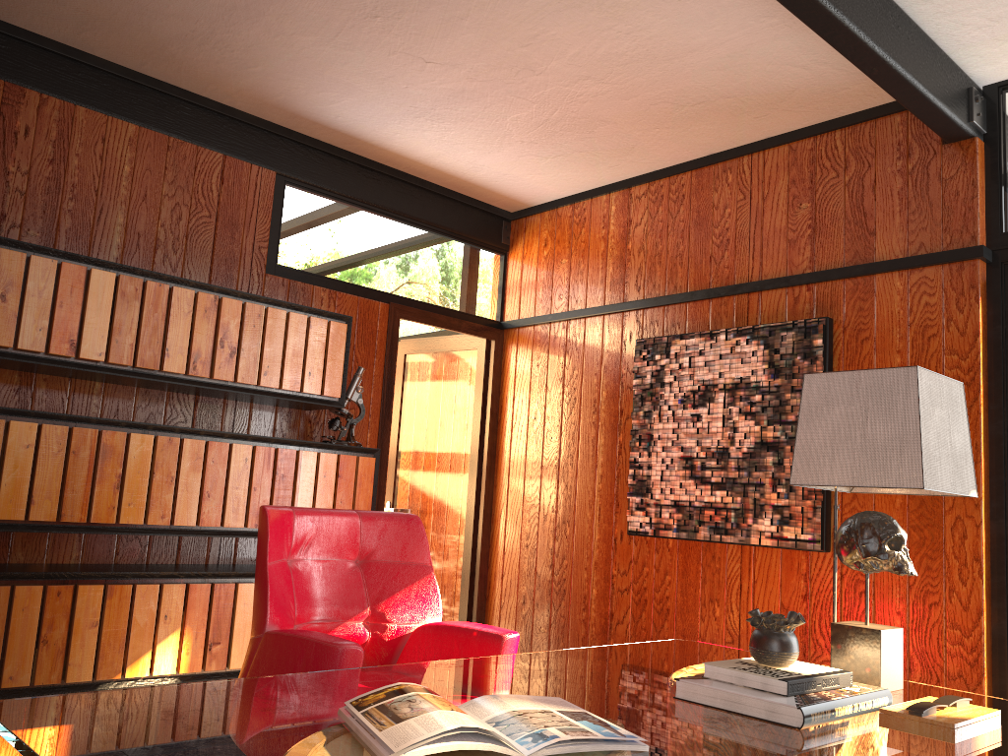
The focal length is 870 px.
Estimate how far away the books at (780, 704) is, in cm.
179.2
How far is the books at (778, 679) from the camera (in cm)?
181.2
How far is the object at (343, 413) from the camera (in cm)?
375.4
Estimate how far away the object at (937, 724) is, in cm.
167.1
